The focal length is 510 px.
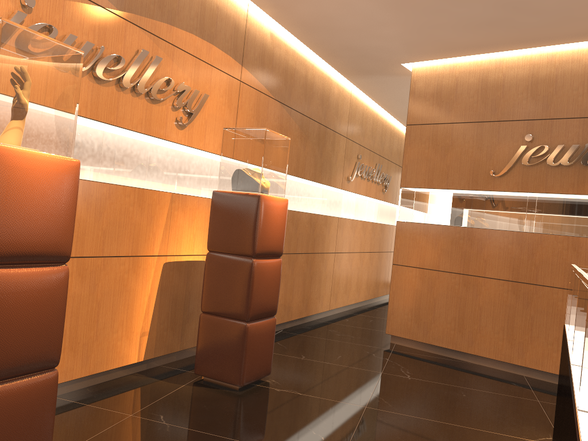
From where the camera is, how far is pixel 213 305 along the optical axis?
13.0ft

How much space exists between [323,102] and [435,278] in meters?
2.61

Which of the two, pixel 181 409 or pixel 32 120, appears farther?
pixel 181 409

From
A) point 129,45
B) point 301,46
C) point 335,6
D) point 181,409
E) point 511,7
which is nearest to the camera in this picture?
point 181,409

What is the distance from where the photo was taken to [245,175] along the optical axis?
12.9ft

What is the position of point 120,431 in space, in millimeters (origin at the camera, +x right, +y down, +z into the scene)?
(-1007, 1223, 2952)

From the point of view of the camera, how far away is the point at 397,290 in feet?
19.7

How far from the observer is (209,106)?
14.7 ft

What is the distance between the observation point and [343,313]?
306 inches

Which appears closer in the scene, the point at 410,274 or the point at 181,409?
the point at 181,409

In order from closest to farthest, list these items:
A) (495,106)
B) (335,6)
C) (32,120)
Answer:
(32,120), (335,6), (495,106)

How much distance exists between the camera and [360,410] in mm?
3695

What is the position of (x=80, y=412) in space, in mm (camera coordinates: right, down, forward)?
(-1327, 1192, 3160)

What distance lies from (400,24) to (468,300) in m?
2.93

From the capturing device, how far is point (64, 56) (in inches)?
89.7

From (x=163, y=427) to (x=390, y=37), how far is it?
4.22 m

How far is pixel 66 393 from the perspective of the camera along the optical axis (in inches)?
136

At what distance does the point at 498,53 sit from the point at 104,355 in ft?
15.9

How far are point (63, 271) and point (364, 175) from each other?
617cm

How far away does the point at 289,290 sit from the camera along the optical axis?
6.15 m

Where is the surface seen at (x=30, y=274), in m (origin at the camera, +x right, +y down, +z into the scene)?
(-1.13, 0.23, 2.19)

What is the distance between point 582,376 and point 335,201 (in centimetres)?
583

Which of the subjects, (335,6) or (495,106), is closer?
(335,6)
